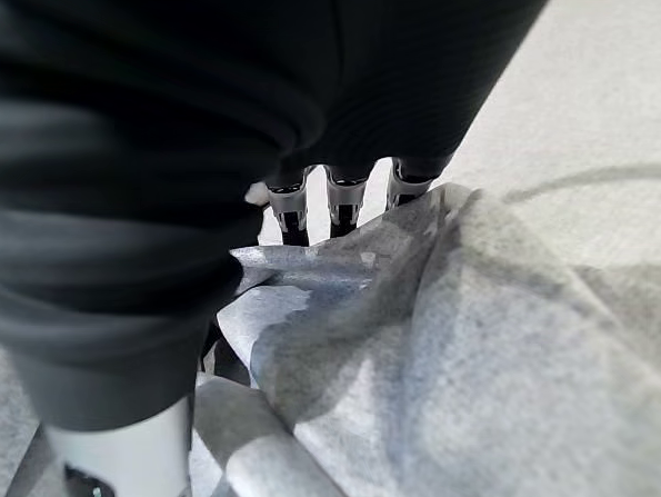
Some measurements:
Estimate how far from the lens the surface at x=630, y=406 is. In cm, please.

Its depth is about 9.7 centimeters.

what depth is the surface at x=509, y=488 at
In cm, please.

It's about 8.8 centimeters away.

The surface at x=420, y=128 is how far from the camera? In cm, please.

Roughly 9.0 centimeters from the viewpoint.

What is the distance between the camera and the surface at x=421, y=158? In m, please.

Close to 0.105 meters.

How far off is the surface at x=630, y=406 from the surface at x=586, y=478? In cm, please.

Roughly 2.5 centimeters in a straight line.

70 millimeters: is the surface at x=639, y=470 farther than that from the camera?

Yep.

